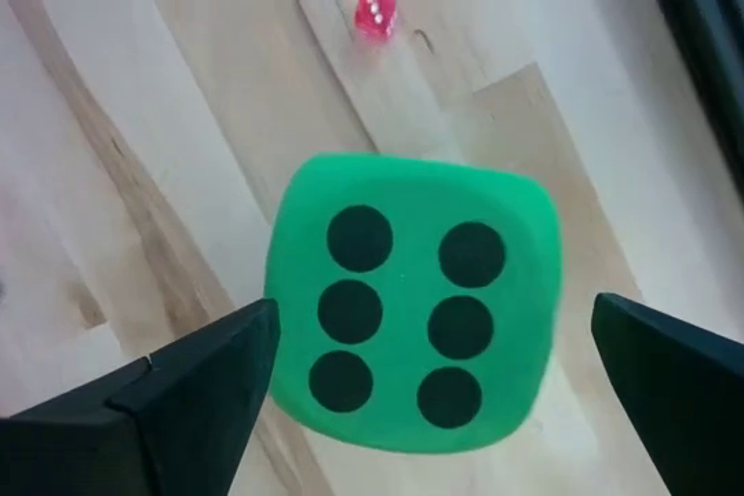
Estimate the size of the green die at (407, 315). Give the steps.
Physical size ≈ 7.5 cm
Edge pixels: (391, 450), (427, 163)
Size in pixels = sqrt((427 - 391)^2 + (450 - 163)^2) = 289 px
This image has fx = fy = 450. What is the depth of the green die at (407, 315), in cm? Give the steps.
Distance = focal length * physical size / size in pixels = 450 * 7.5 / 289 = 11.7 cm
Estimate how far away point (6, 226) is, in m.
0.199
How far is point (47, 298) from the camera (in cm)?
20.2
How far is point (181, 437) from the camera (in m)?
0.067
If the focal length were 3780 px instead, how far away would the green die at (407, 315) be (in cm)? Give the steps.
Distance = focal length * physical size / size in pixels = 3780 * 7.5 / 289 = 98.1 cm
